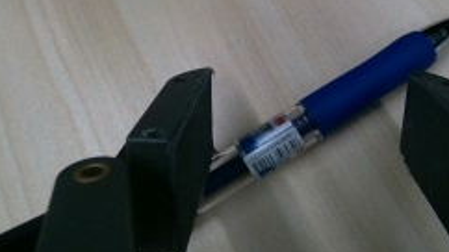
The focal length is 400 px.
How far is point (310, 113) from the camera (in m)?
0.10
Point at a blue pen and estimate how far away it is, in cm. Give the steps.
Location: (297, 128)
Edges: (318, 90), (340, 124)
Apparent size = sqrt((340 - 318)^2 + (124 - 90)^2) = 40 px
Real size: about 1.1 cm
Depth = focal length * real size / apparent size = 400 * 1.1 / 40 = 11.0 cm
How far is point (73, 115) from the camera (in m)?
0.12
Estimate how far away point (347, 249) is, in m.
0.10
